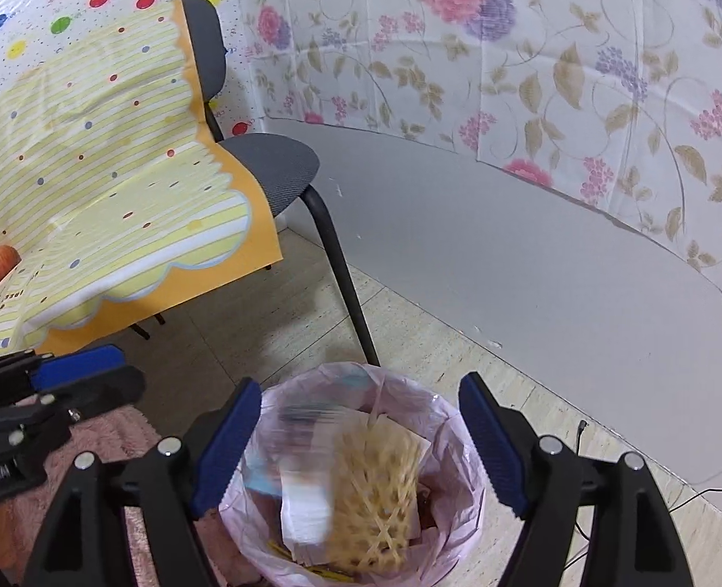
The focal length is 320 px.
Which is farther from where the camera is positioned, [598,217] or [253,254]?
[598,217]

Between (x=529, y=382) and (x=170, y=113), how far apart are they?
0.907m

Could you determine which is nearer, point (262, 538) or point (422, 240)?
point (262, 538)

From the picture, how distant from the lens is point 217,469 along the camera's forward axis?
0.071 meters

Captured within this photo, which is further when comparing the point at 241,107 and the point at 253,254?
the point at 241,107

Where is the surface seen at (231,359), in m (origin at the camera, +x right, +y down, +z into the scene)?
(-0.315, 0.160, 0.725)

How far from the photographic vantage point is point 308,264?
95.2cm

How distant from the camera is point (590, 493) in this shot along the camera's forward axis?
0.056m

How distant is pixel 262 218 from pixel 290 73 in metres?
0.563

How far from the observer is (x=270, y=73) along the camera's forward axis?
669 mm

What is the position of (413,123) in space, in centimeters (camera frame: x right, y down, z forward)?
(9.0, -29.2, 49.2)

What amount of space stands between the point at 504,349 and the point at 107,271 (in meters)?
0.690

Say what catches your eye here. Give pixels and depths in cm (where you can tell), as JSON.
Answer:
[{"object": "white wrapper", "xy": [307, 512], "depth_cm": 29.0}, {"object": "dark chair", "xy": [281, 167], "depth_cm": 32.6}, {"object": "thin cable", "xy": [582, 428]}, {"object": "yellow striped cloth", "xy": [98, 167], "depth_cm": 41.4}, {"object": "floral sheet", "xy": [567, 79], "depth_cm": 26.6}, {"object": "orange fruit", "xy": [0, 263]}]

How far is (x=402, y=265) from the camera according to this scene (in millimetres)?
753

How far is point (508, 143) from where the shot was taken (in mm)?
389

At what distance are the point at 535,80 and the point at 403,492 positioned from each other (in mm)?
532

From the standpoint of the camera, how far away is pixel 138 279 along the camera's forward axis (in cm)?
23.8

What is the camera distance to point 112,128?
1.292ft
